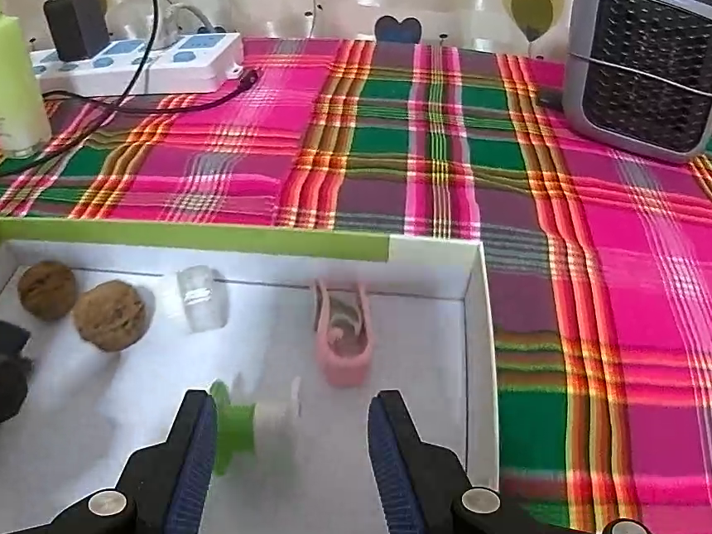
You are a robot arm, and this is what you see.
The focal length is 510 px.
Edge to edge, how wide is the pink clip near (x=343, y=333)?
Maybe 0.02 m.
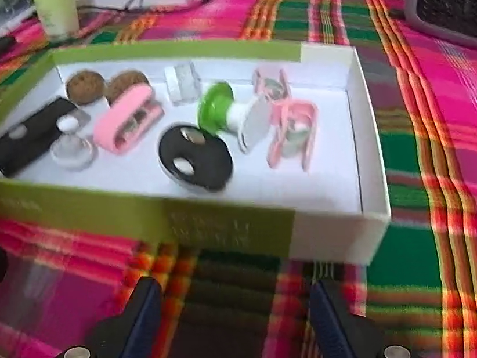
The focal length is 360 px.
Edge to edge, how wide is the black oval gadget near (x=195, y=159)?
Maybe 0.04 m.
